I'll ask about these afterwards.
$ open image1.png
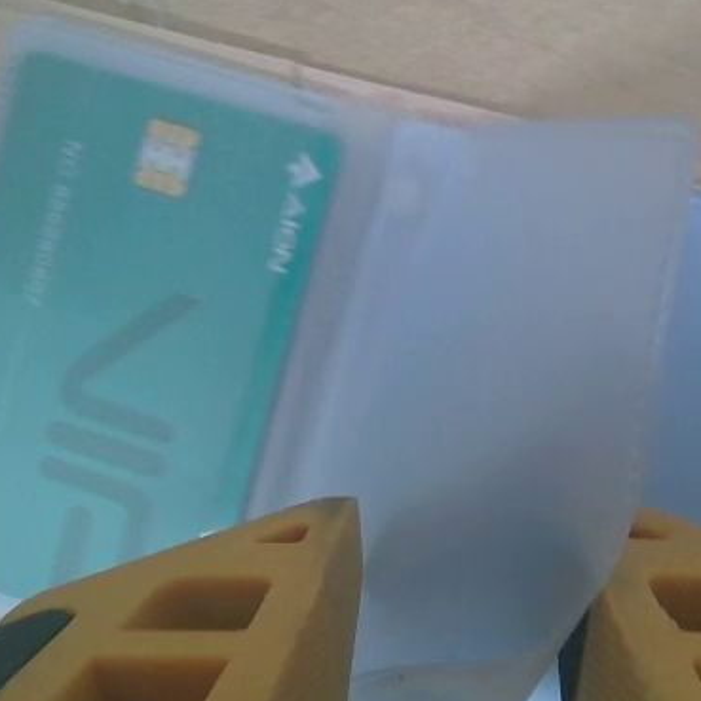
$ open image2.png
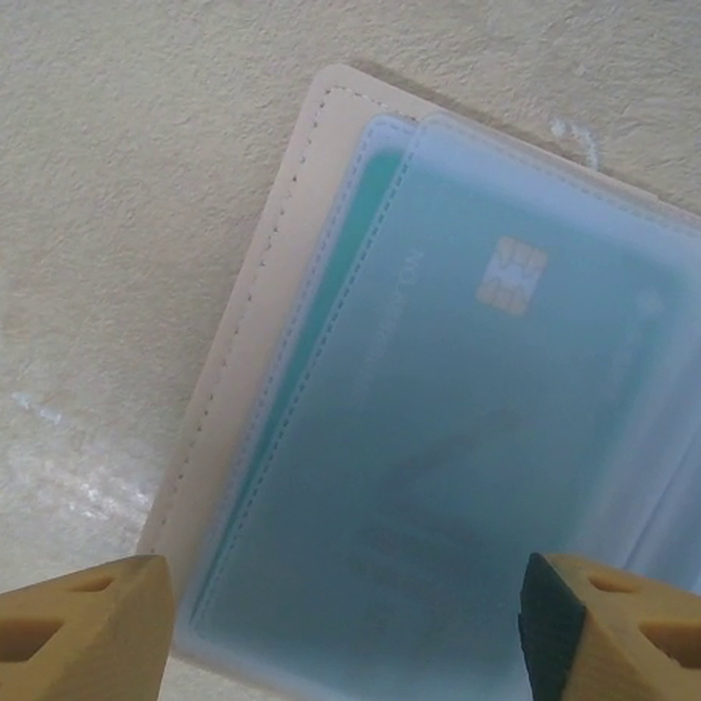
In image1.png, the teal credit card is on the left.
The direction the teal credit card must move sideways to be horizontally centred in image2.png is left.
